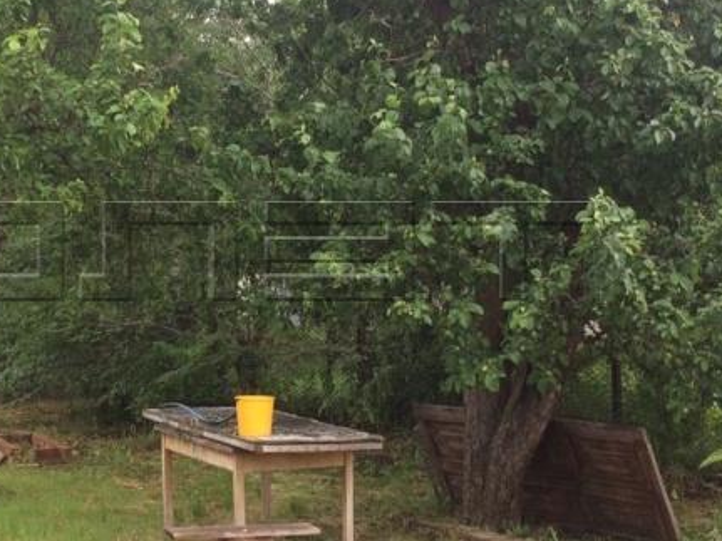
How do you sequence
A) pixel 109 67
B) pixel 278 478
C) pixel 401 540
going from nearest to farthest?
1. pixel 109 67
2. pixel 401 540
3. pixel 278 478

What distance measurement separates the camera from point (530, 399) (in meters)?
8.19

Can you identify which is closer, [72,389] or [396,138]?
[396,138]

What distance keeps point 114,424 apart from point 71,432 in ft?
1.61

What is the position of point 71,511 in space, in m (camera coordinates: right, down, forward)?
(-2.16, 1.80, 8.88)

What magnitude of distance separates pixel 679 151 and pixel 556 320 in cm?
116

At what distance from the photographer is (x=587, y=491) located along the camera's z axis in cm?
815

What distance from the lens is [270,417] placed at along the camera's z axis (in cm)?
680

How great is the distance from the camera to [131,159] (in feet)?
22.2

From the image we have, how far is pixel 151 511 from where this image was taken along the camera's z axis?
29.7ft

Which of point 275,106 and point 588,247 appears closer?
point 588,247

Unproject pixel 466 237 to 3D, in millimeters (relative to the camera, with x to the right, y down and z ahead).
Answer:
(560, -183, 6539)

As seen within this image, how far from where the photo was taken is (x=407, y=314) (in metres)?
6.48

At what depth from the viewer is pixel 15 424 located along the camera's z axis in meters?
13.6

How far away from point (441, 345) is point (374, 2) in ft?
7.39

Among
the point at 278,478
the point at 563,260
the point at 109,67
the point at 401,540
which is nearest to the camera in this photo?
the point at 109,67

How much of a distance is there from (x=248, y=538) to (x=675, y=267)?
2736 mm

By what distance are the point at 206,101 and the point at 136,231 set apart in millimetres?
944

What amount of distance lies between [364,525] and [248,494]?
1.95 m

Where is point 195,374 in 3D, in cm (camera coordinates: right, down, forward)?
(-161, 100, 1157)

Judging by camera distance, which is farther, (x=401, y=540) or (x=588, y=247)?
(x=401, y=540)

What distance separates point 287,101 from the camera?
24.7ft

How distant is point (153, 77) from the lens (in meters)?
6.81
